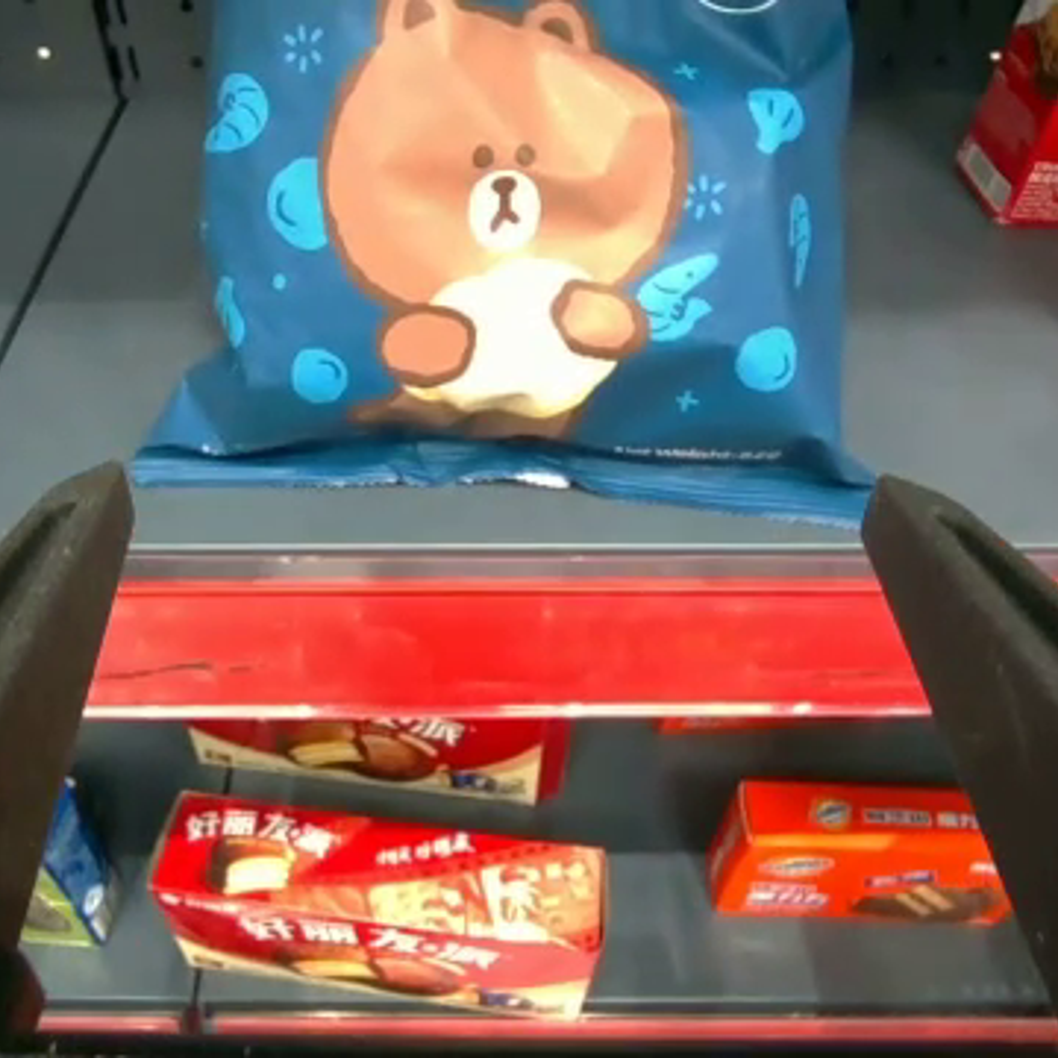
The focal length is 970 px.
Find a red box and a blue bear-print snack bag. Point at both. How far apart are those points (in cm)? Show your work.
Red box: at (404, 909), depth ≈ 46.1 cm
Blue bear-print snack bag: at (521, 218), depth ≈ 19.7 cm
Offset across the image ≈ 24.7 cm
Depth offset = 46.1 - 19.7 = 26.4 cm
Straight-line distance = sqrt(offset across the image^2 + depth offset^2) = sqrt(24.7^2 + 26.4^2) = 36.2 cm
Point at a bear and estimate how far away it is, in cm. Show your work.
Pixel: (509, 142)
Opposite edges: (330, 218), (677, 218)
Size in pixels = 677 - 330 = 347 px
Real size ≈ 7.2 cm
Distance = focal length * real size / size in pixels = 970 * 7.2 / 347 = 20.1 cm
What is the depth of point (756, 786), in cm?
50.4
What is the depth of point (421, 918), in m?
0.456
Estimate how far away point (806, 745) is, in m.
0.595
